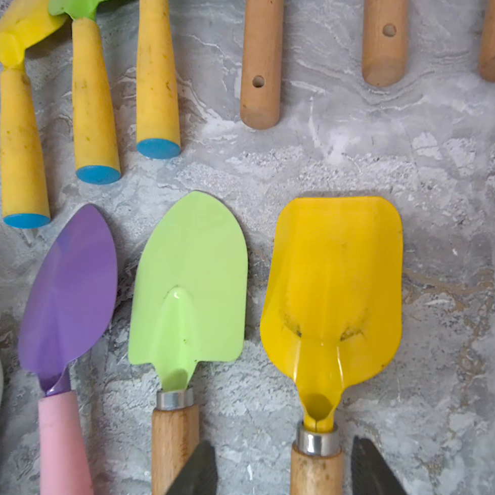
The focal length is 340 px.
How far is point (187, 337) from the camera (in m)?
0.177
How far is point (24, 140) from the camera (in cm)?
22.6
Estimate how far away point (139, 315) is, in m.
0.194
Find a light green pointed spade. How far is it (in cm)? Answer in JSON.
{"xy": [191, 275], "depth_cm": 18.7}
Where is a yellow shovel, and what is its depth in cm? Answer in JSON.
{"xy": [332, 307], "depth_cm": 15.1}
